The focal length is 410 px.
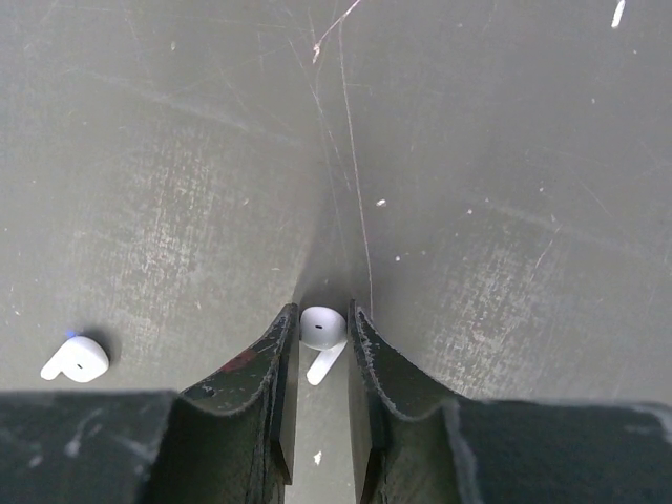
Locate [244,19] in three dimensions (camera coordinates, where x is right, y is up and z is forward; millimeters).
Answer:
(-30, 78, 134)

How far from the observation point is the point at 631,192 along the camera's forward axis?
13.3 centimetres

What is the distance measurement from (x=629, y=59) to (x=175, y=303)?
17.5 centimetres

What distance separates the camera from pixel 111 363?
6.67 inches

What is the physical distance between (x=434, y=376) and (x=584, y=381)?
2.12 inches

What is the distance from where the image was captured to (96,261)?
0.524ft

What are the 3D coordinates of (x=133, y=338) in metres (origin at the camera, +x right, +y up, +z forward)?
(-0.082, -0.034, 0.165)

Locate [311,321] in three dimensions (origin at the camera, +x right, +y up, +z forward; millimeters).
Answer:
(-9, -23, 146)

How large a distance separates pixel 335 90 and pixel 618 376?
0.465 feet

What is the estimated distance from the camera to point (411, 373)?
0.281 feet

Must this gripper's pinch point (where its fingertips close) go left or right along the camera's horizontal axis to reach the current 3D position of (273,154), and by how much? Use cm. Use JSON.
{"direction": "left", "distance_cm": 1.8}

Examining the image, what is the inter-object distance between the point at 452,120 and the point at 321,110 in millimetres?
43

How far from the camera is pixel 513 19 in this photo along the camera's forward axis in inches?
4.95

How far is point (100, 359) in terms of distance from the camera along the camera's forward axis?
16.3cm

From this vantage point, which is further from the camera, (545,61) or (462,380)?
(462,380)

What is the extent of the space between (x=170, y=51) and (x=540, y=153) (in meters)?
0.128

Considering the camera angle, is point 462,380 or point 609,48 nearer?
point 609,48

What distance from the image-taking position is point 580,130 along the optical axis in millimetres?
130

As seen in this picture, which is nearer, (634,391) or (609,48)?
(609,48)

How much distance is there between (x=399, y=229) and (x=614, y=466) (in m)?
0.116

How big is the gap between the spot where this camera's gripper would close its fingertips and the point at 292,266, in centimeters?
2.0

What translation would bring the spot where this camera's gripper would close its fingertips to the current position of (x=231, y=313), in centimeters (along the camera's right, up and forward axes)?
(-3.6, -0.2, 0.9)

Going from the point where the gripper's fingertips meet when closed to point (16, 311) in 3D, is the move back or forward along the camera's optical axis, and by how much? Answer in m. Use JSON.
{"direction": "forward", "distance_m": 0.020}

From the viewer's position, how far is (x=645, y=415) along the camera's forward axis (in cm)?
3.4

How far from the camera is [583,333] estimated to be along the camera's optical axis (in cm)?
14.4
